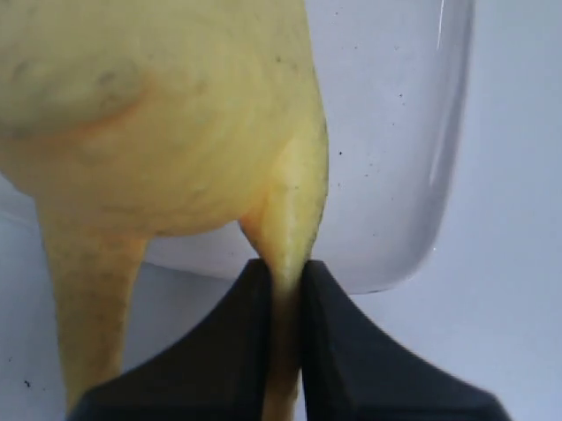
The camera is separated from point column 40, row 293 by 207mm.
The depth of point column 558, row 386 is 190mm.
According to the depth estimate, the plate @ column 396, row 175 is 215mm from the camera.
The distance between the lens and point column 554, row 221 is 207mm.
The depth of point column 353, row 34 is 234mm.
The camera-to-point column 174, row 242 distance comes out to 211mm.
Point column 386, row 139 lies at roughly 219mm from the camera.
